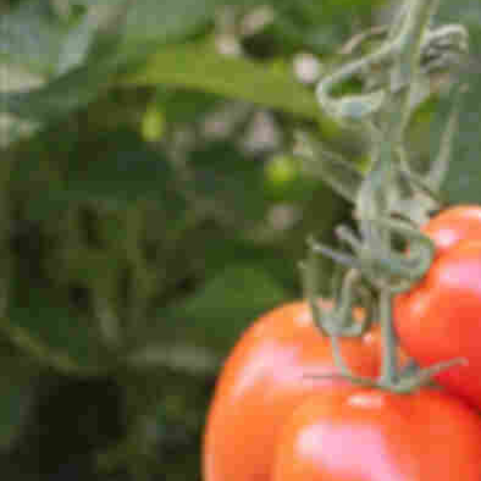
distance from the cluster of tomatoes at [423, 448] to the green leaf at [225, 78], in centimeters?
23.0
what is the distance from camera to the green leaf at [225, 78] minus the distance to the cluster of tomatoes at [423, 448]
I need it in centimeters.
18.9
the depth at the spot at pixel [462, 444], in centimeters?
55.7
